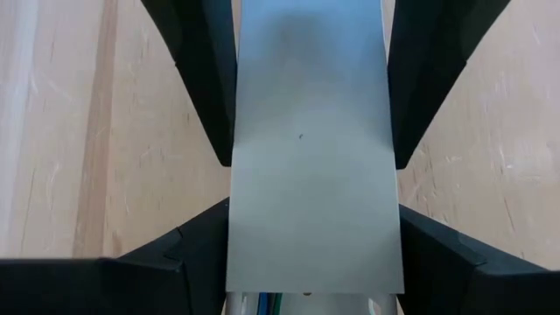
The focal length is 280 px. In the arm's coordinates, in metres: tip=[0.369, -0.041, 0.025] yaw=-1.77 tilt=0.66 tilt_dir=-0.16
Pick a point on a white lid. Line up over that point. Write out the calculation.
White lid: at (315, 166)
Going straight down, the gripper lands at: (308, 209)
Gap right in the picture ≈ 0.001 m
Gap up in the picture ≈ 0.009 m
Picture right, in the arm's axes = (cos(yaw), sin(yaw)) = (cos(-1.77), sin(-1.77)) = (-0.198, -0.980)
Picture up, in the arm's axes = (-sin(yaw), cos(yaw)) = (0.980, -0.198)
Move = gap right × picture right + gap up × picture up = 0.001 × (-0.198, -0.980) + 0.009 × (0.980, -0.198) = (0.009, -0.003) m
Target = tip + move = (0.369, -0.041) + (0.009, -0.003) = (0.378, -0.044) m
Distance to move = √(0.009² + (-0.003)²) = 0.009 m
Lined up to begin with (within 0.02 m)? 0.009 < 0.02, so yes
